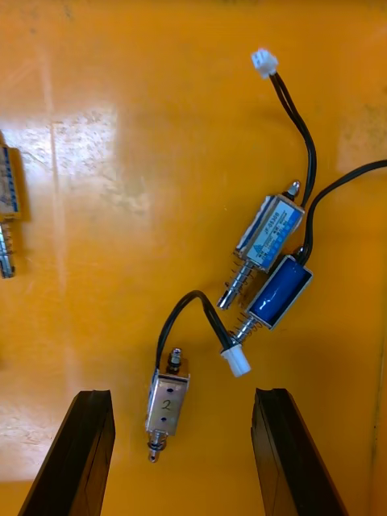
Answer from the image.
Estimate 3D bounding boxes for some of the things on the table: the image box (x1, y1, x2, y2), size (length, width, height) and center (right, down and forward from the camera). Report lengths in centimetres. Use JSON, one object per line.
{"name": "small metal solenoid", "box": [217, 181, 305, 310], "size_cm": [6.0, 1.4, 1.8], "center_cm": [2.7, -0.5, 13.5]}
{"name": "small metal solenoid", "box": [146, 347, 189, 463], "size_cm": [6.1, 1.5, 1.6], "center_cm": [-1.4, 6.8, 14.4]}

